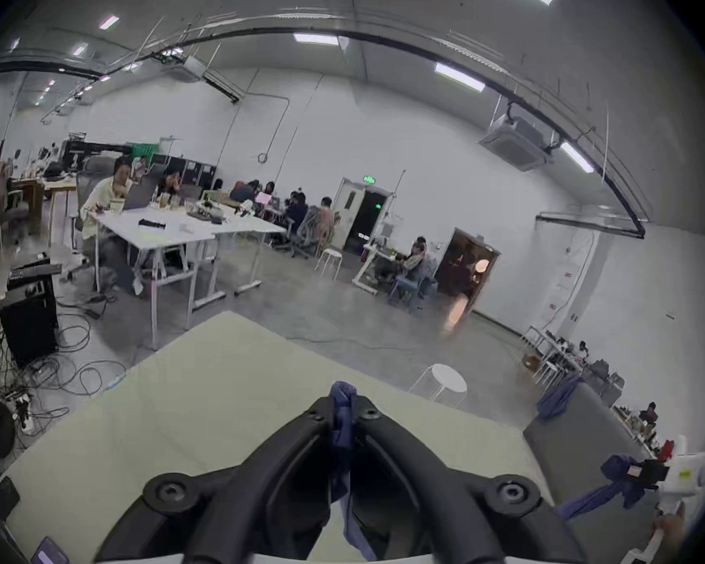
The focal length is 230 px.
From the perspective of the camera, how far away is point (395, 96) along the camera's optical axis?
5.529m

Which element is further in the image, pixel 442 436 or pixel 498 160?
pixel 498 160

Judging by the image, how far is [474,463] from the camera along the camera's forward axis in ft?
2.475

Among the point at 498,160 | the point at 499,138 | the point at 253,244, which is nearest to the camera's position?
the point at 499,138

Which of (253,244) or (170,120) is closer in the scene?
(253,244)

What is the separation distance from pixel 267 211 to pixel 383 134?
4090 millimetres

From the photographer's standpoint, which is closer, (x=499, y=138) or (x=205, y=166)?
(x=499, y=138)

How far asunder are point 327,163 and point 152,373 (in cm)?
690.7

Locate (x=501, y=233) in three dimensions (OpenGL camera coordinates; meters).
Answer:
(4.528, 1.522, -6.126)

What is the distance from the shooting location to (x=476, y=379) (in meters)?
2.783

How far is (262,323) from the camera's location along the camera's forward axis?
2041 mm

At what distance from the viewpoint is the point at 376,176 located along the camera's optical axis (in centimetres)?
626.4

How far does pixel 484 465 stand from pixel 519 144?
12.844ft

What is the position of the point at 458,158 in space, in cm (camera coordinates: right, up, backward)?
(308.1, 360.6, -578.6)

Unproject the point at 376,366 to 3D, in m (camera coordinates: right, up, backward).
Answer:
(0.240, -0.821, -2.166)

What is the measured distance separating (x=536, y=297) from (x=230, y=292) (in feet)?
28.305

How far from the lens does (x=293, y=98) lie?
5.870 metres

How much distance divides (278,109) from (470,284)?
829.6cm

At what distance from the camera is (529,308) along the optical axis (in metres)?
6.516

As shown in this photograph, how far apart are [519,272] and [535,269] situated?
68.7 cm

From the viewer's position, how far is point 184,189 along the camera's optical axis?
1.720m

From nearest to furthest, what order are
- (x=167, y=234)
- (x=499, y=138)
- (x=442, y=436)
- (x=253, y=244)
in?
(x=442, y=436), (x=167, y=234), (x=499, y=138), (x=253, y=244)

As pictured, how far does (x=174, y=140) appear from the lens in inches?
255.56
